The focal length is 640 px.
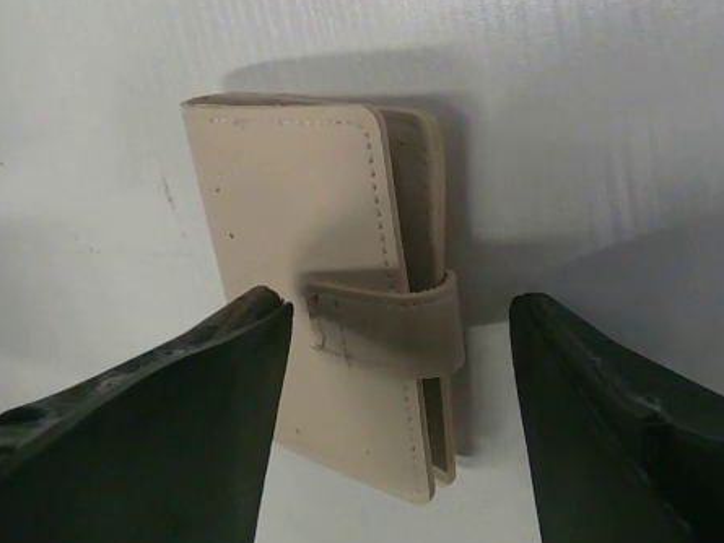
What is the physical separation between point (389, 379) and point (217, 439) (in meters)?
0.065

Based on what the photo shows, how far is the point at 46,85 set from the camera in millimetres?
233

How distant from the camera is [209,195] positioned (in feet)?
0.572

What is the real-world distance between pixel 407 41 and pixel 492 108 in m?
0.026

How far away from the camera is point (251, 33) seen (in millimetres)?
171

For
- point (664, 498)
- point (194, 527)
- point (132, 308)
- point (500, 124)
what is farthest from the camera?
point (132, 308)

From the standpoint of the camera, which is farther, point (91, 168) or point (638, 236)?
point (91, 168)

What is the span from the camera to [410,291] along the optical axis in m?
0.150

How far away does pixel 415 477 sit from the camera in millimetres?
168

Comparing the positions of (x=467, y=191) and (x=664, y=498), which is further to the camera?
(x=467, y=191)

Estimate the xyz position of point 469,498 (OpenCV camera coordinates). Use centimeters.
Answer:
(3.4, 7.0, 19.9)

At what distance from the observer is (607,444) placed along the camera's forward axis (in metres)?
0.079

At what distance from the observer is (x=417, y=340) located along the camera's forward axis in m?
0.148

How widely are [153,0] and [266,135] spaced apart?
0.071m

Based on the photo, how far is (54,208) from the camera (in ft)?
0.864

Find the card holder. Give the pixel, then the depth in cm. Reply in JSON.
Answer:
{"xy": [309, 243], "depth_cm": 15.7}

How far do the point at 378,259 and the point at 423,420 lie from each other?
0.144ft

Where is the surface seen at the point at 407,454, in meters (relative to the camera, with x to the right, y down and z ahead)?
(0.012, 0.047, 0.166)
